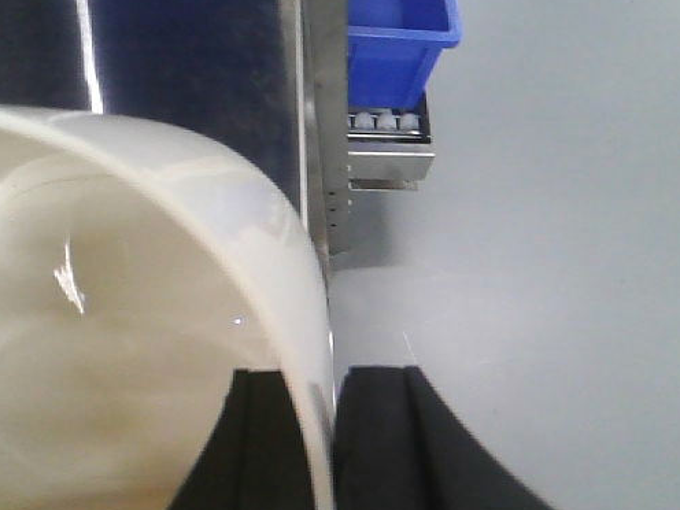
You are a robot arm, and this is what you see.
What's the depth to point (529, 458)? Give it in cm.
107.8
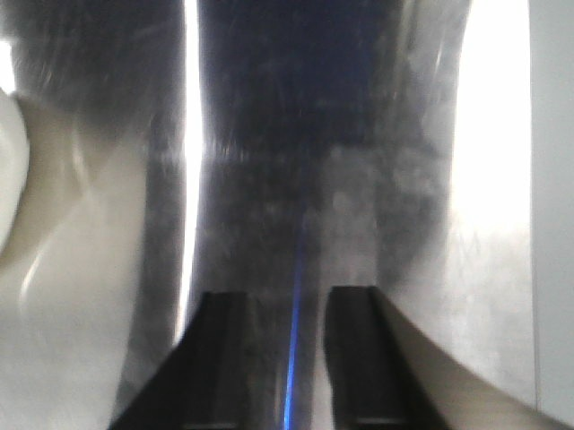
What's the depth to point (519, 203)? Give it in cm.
23.3
